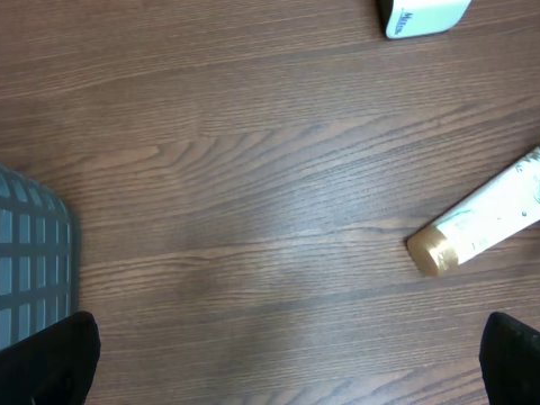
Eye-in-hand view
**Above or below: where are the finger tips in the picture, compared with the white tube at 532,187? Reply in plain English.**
The finger tips appear below the white tube at 532,187 in the picture.

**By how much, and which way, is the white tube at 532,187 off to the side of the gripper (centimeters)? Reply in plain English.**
The lateral offset of the white tube at 532,187 from the gripper fingertips is 26.7 centimeters to the right.

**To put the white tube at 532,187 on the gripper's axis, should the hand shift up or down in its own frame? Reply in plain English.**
To aim directly at the white tube at 532,187, the end effector must shift, in its own frame, down.

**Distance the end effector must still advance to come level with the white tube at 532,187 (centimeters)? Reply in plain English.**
The forward offset of the white tube at 532,187 from the gripper's fingertips along the gripper's axis is 28.6 centimeters.

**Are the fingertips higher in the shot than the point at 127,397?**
Yes.

